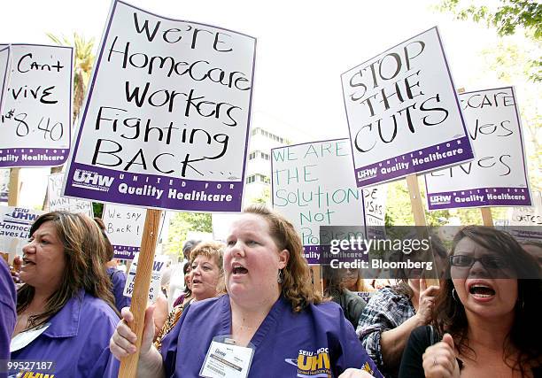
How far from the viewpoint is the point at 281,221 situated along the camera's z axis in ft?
7.64

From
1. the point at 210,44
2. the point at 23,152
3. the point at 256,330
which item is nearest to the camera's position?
the point at 256,330

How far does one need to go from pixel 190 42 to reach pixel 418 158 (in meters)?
1.56

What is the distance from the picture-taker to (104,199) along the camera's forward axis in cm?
195

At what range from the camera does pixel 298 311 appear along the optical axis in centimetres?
204

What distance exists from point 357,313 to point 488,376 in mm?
1772

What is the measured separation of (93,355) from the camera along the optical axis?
207cm

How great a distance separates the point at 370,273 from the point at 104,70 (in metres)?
1.63

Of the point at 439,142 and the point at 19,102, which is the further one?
the point at 19,102

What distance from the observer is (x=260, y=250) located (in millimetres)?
2135

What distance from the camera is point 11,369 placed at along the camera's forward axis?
1.97 m

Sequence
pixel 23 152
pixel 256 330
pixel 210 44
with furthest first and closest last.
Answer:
pixel 23 152, pixel 210 44, pixel 256 330

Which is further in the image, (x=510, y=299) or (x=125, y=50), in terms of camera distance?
(x=125, y=50)

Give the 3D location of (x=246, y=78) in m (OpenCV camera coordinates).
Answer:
(-0.14, -0.62, 2.40)

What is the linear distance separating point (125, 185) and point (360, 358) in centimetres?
133

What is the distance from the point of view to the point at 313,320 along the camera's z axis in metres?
1.99

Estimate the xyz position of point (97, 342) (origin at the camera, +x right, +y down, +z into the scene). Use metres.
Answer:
(-0.85, 0.75, 2.11)

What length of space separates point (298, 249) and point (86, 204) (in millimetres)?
2904

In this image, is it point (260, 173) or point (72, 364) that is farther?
point (260, 173)

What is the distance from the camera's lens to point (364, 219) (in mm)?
3857

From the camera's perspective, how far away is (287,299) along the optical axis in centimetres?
212

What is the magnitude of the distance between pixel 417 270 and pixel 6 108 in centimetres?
374

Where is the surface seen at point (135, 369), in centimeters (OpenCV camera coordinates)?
(-55, 73, 175)
